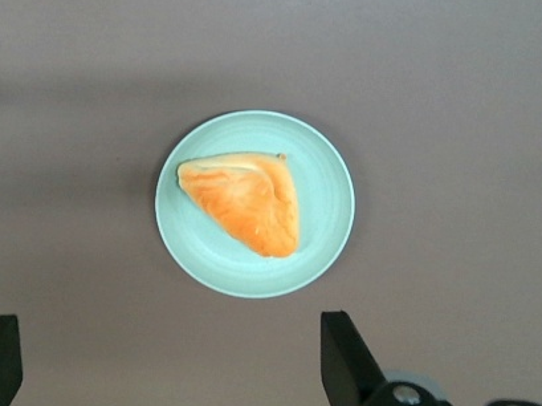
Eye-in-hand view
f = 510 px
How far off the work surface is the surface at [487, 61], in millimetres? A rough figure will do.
Its height is 0 millimetres.
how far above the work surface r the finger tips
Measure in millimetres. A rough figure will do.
The tips are 371 millimetres up.
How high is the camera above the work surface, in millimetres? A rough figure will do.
The camera is at 510 millimetres.
